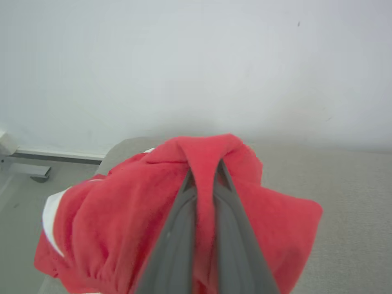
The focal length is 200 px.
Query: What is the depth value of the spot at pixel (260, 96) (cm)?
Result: Approx. 55 centimetres.
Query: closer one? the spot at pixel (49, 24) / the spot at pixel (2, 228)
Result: The spot at pixel (49, 24).
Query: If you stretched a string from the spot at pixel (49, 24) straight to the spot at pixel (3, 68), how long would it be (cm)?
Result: Approx. 20 centimetres.
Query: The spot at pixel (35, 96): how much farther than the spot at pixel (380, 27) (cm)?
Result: Approx. 15 centimetres.
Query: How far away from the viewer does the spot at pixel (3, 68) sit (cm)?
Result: Approx. 51 centimetres.
